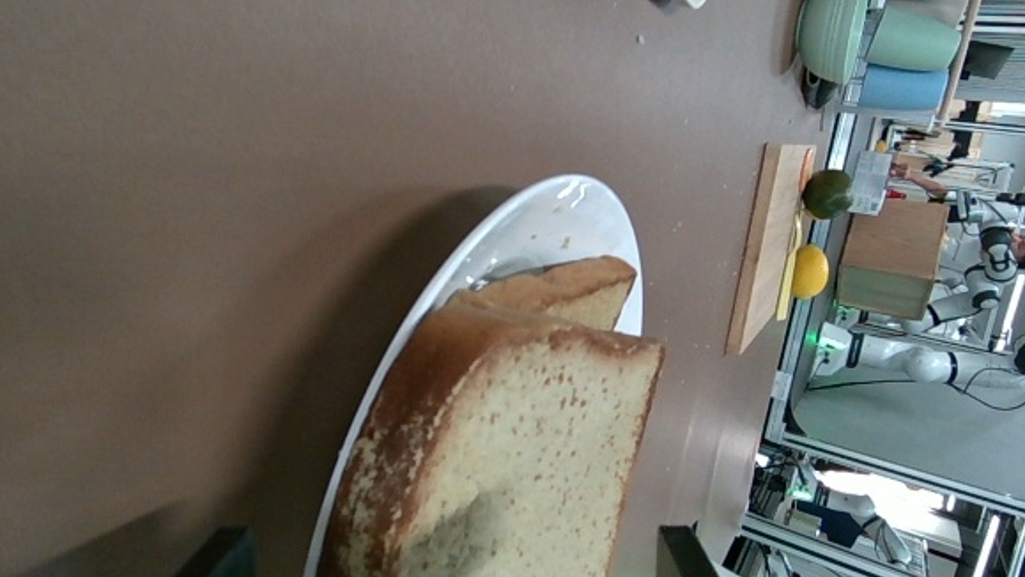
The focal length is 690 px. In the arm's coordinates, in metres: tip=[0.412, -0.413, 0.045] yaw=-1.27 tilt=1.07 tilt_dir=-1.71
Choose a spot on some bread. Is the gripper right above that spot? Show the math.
Bread: pixel (471, 531)
Going straight down, the gripper lands at: (450, 538)
Error right in the picture ≈ 0.008 m
Error up in the picture ≈ -0.005 m
Picture right, in the arm's axes = (cos(yaw), sin(yaw)) = (cos(-1.27), sin(-1.27)) = (0.296, -0.955)
Picture up, in the arm's axes = (-sin(yaw), cos(yaw)) = (0.955, 0.296)
Move = error right × picture right + error up × picture up = 0.008 × (0.296, -0.955) + (-0.005) × (0.955, 0.296) = (-0.002, -0.009) m
Goal = tip + move = (0.412, -0.413) + (-0.002, -0.009) = (0.410, -0.422) m
Distance to move = √((-0.002)² + (-0.009)²) = 0.009 m
Lined up (within 0.02 m)? 0.009 < 0.02, so yes
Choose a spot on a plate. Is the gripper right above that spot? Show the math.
Plate: pixel (567, 220)
Going straight down, the gripper lands at: (450, 538)
Error right in the picture ≈ 0.113 m
Error up in the picture ≈ 0.037 m
Picture right, in the arm's axes = (cos(yaw), sin(yaw)) = (cos(-1.27), sin(-1.27)) = (0.296, -0.955)
Picture up, in the arm's axes = (-sin(yaw), cos(yaw)) = (0.955, 0.296)
Move = error right × picture right + error up × picture up = 0.113 × (0.296, -0.955) + 0.037 × (0.955, 0.296) = (0.069, -0.097) m
Goal = tip + move = (0.412, -0.413) + (0.069, -0.097) = (0.481, -0.510) m
Distance to move = √(0.069² + (-0.097)²) = 0.119 m
Lined up (within 0.02 m)? 0.119 ≥ 0.02, so no
